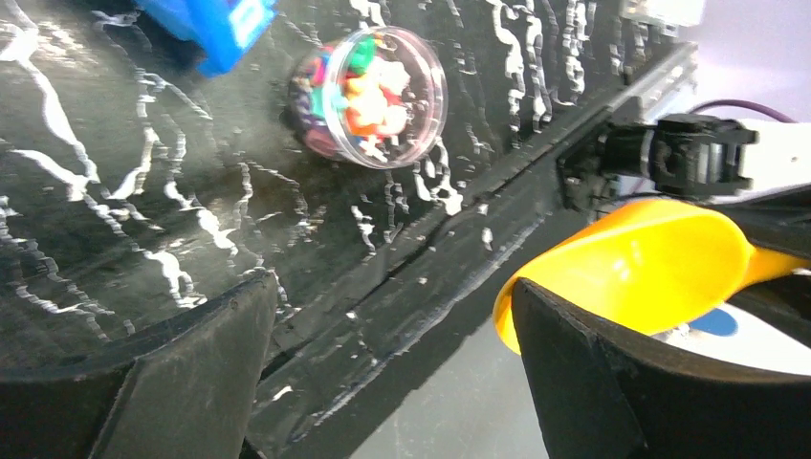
Operator: The yellow scoop located at (657, 263) - right of the hand or not? True or false?
Robot: true
